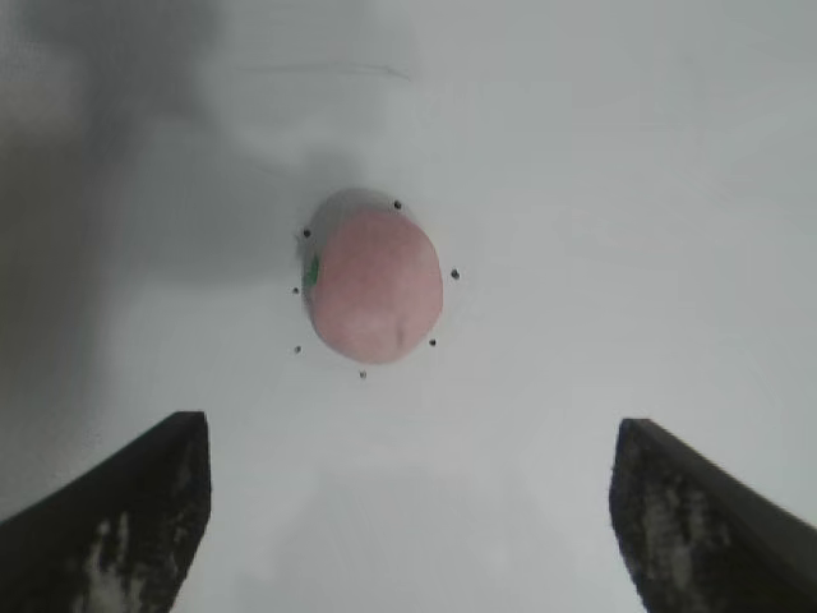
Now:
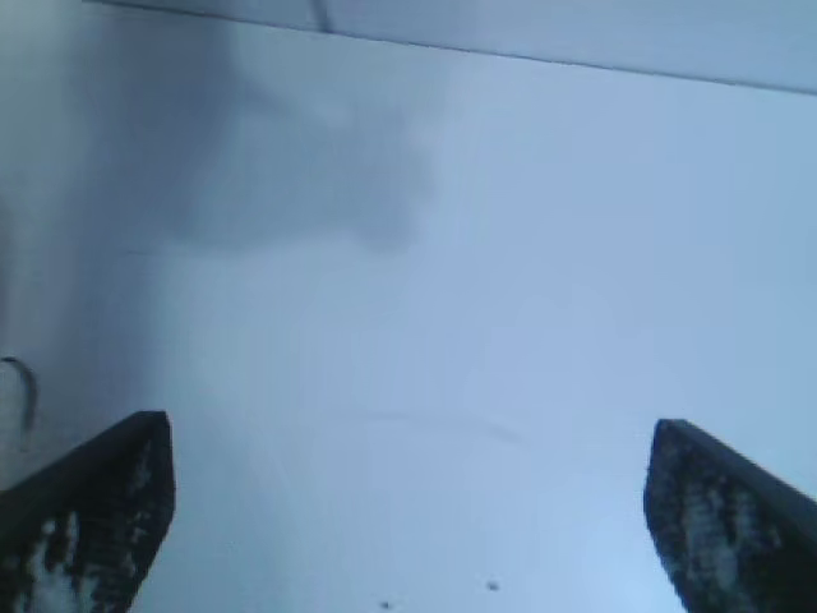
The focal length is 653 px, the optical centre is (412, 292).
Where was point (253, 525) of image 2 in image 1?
[185, 174]
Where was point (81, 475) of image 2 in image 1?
on the gripper
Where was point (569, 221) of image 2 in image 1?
out of view
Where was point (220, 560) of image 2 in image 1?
[158, 207]
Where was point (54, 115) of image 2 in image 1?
out of view
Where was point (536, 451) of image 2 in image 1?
[436, 81]
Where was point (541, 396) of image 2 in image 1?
[437, 31]
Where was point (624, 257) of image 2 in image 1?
out of view
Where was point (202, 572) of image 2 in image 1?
[143, 220]
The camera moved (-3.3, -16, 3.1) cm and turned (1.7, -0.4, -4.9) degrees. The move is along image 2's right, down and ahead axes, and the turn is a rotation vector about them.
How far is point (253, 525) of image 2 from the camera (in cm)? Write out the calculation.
In image 1: (185, 174)
Lens distortion: small
Corrected for the turn = (185, 174) rotated by (-1.7, 0.4, 4.9) degrees = (201, 176)
Disparity in y = 176 - 525 = -349 px
Pixels from centre = 176 - 292 = -116 px
Depth = (focal length * move down - pixels from centre * move ahead) / disparity = (653 * (-16) - (-116) * 3.1) / (-349) = (-10448 - (-359.6)) / (-349) = -10088.4 / (-349) = 28.9 cm
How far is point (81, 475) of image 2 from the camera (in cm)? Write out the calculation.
In image 1: it moves with the camera, so can't triangulate
Depth ≈ 9.2 cm
